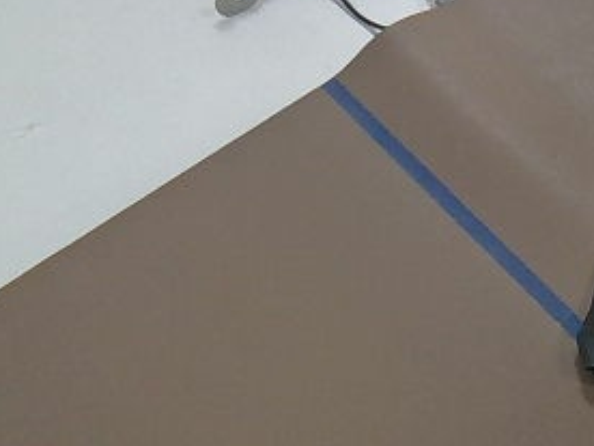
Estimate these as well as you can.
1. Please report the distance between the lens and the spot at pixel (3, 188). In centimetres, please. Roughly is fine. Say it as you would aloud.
seventy-five centimetres
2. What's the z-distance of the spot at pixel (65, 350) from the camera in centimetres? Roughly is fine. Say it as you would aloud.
fifty-four centimetres
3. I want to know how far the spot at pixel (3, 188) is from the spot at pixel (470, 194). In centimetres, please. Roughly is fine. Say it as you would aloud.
thirty-six centimetres
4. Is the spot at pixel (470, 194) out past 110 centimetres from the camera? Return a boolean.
false
